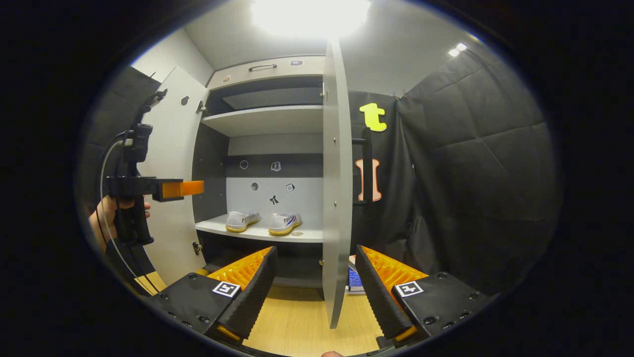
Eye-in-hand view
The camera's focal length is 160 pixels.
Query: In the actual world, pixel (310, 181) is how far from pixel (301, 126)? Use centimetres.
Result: 27.3 cm
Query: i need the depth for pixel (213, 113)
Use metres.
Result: 0.506 m
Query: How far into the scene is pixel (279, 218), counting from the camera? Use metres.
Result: 0.458 m
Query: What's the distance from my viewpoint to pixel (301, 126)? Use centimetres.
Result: 60.9 cm
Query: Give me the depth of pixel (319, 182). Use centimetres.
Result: 70.3 cm
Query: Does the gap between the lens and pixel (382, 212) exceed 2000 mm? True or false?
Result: false
